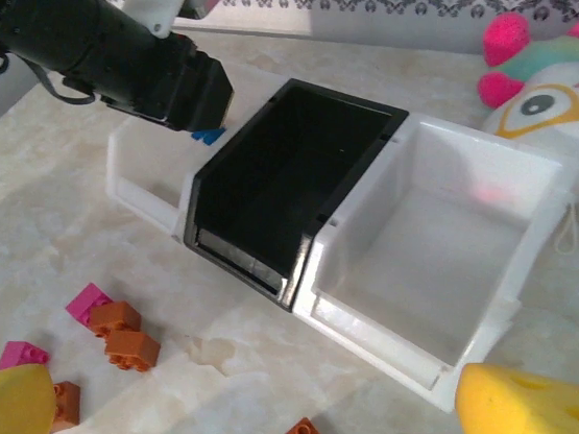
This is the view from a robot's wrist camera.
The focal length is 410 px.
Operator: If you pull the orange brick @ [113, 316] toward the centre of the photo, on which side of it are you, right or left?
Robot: Right
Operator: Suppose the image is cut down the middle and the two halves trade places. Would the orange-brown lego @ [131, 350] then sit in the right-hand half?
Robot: Yes
